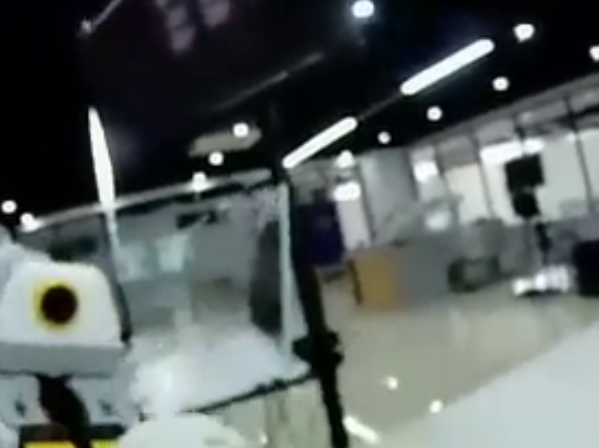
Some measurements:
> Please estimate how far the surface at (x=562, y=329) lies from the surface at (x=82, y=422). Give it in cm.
399.3 cm
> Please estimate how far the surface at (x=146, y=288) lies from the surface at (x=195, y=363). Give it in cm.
617.9 cm
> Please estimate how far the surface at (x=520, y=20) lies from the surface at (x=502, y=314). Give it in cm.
292.0 cm
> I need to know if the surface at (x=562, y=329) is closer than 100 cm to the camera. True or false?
false
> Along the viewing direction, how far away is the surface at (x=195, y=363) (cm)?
77.7 cm
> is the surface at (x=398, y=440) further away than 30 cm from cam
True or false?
true
